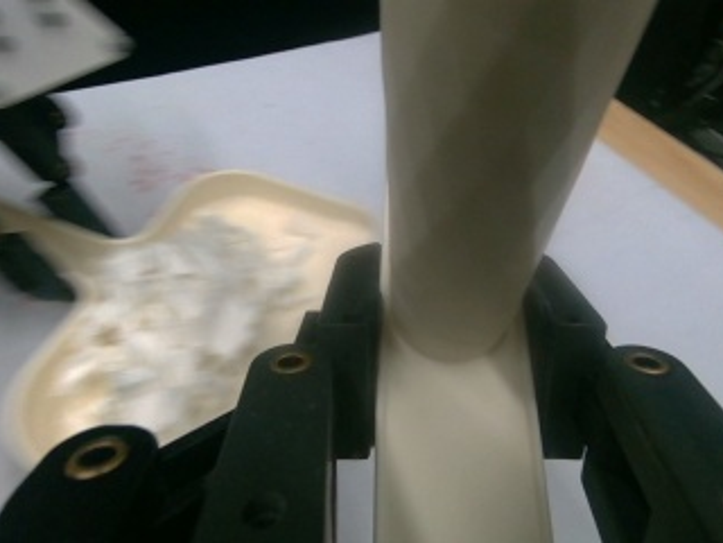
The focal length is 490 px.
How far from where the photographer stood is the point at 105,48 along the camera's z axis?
0.204m

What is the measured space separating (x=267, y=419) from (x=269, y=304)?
7.42 inches

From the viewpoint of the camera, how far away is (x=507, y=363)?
0.278 ft

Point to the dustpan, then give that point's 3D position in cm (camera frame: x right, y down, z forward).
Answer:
(181, 317), at (-8.3, 2.2, 23.7)

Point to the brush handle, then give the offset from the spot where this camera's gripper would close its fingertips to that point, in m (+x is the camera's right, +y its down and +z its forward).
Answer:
(489, 204), offset (-0.002, -0.015, -0.051)

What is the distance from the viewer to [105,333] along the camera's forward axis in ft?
0.760

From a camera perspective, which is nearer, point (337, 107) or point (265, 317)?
point (265, 317)

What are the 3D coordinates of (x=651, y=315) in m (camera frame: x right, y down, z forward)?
(0.160, 0.024, 0.258)

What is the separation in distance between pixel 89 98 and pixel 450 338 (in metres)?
0.365

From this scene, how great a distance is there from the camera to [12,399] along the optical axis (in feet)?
0.706

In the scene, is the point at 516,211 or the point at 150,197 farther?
the point at 150,197

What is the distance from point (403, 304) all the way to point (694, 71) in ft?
6.310

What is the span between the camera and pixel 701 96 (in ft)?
5.081

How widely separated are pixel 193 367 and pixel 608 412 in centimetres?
19.3

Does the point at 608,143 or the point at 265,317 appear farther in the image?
the point at 608,143

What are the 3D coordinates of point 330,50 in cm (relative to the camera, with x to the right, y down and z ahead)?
(-2.5, -18.9, 42.3)

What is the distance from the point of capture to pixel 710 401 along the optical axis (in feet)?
0.197

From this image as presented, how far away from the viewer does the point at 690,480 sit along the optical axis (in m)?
0.049

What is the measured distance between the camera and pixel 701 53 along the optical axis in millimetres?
1483
